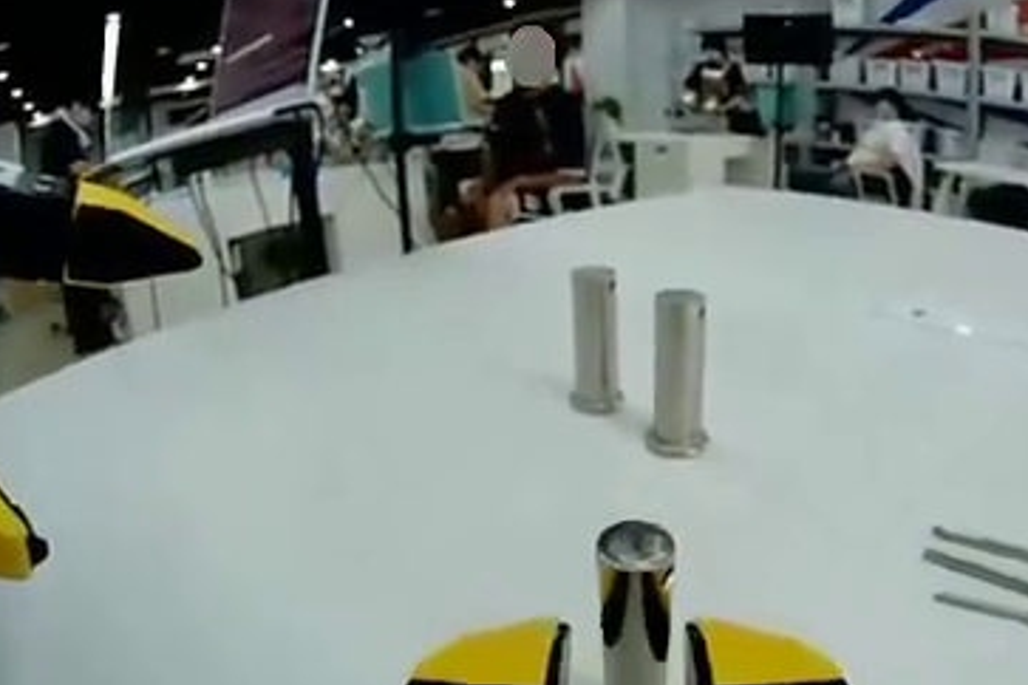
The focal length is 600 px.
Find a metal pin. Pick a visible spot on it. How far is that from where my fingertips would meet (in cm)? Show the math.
Where the fingertips would meet: pixel (613, 632), depth ≈ 12.5 cm
Metal pin: pixel (681, 315), depth ≈ 21.9 cm
Forward = object depth − fingertip depth = 21.9 − 12.5 = 9.4 cm
Right of the fingertips ≈ 2.7 cm
Down from the fingertips ≈ -7.7 cm
Total distance = √(forward² + right² + down²) = √(9.4² + 2.7² + (-7.7)²) = 12.4 cm
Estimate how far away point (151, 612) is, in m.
0.144
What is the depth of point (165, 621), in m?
0.142
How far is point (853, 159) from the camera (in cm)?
375.0
